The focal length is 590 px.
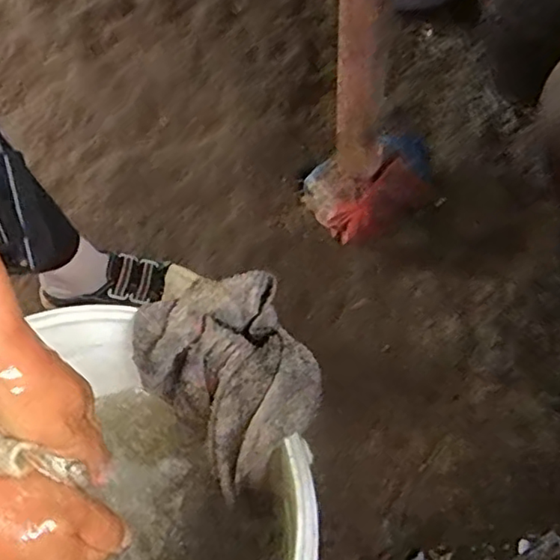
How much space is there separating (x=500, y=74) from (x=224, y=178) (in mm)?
470

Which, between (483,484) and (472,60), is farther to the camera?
(472,60)

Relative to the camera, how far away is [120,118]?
100.1cm

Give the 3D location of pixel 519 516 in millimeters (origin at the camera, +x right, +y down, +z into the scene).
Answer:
(263, 260, 643)

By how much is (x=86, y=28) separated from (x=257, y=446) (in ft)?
3.150

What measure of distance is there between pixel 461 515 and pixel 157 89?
2.626ft

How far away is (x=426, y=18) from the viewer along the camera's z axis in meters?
1.035

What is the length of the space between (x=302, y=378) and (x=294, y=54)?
2.682 feet

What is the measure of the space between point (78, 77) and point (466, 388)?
0.847 metres

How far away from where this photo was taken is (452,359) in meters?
0.737

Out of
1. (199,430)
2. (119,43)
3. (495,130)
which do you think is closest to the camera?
(199,430)

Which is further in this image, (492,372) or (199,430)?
(492,372)

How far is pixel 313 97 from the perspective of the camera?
0.973 meters

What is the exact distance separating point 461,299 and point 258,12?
723mm

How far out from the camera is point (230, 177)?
2.991 feet

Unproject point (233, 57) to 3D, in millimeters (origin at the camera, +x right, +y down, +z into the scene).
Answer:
(-85, -406, 1067)

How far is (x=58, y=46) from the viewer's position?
108.7cm

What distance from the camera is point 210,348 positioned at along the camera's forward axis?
1.288 ft

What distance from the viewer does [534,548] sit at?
627 mm

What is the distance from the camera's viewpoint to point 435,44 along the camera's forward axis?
1039mm

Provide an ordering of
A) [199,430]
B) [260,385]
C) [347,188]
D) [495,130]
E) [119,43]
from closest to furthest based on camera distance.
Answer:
[260,385]
[199,430]
[347,188]
[495,130]
[119,43]

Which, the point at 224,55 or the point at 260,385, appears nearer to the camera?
the point at 260,385

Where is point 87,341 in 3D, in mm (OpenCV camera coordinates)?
(-147, 47, 448)
